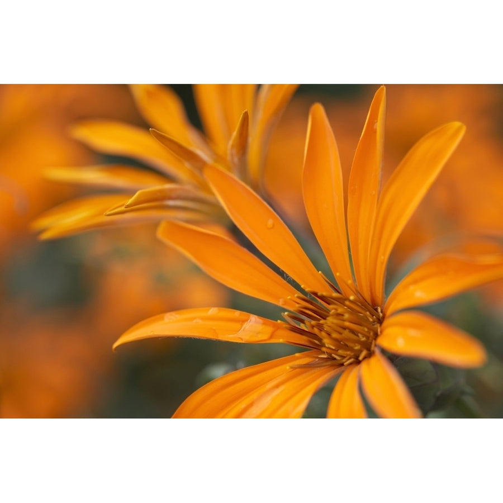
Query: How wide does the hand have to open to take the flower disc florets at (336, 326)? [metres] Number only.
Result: 0.014
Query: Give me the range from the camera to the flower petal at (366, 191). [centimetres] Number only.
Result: 12.9
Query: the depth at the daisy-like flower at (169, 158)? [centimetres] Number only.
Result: 15.0
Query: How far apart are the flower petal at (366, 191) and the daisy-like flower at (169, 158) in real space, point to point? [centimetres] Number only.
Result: 3.8
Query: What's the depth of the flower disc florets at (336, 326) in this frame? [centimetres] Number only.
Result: 13.2
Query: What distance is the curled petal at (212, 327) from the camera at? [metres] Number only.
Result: 0.136
